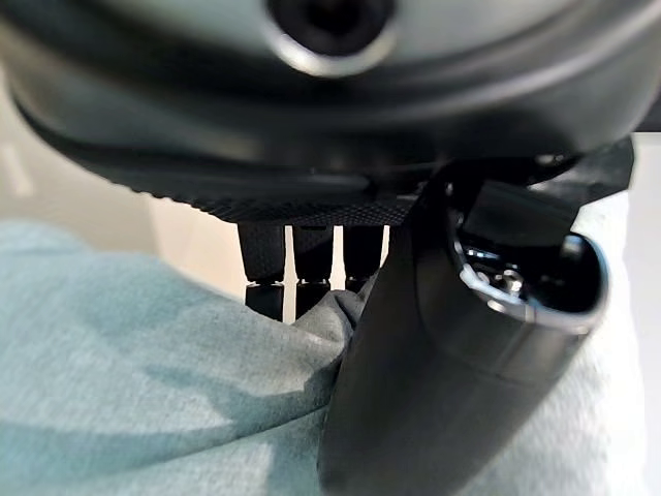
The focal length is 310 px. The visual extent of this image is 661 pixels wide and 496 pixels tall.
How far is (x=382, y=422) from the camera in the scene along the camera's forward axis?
0.08 metres

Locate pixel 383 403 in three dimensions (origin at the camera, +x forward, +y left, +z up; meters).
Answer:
(0.076, -0.009, -0.035)

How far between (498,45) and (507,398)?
0.201 ft

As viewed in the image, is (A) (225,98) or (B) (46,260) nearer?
(A) (225,98)

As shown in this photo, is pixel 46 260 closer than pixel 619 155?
No

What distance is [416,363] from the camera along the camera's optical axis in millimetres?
67

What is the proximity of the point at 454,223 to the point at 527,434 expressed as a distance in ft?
0.22

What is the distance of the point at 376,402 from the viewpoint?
7.8cm

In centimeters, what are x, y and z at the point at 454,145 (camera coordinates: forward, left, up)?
(5.5, -1.9, 2.0)

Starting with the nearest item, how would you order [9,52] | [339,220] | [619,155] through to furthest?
[9,52] < [619,155] < [339,220]

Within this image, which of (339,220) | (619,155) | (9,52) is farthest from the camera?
(339,220)

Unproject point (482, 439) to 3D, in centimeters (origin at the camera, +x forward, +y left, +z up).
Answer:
(7.0, -3.1, -4.0)

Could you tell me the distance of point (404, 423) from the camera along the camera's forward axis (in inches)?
2.92

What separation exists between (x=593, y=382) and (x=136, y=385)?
131 mm

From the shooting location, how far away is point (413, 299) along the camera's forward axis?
0.07 meters

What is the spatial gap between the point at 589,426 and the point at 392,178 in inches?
3.50

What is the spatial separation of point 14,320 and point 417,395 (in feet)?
0.41

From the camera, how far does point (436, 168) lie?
61mm

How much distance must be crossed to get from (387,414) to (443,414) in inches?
0.55

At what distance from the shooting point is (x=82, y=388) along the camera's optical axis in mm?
89

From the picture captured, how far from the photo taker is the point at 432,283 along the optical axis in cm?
6.2

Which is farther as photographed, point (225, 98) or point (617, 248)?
point (617, 248)

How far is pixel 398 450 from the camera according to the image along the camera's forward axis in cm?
7.8
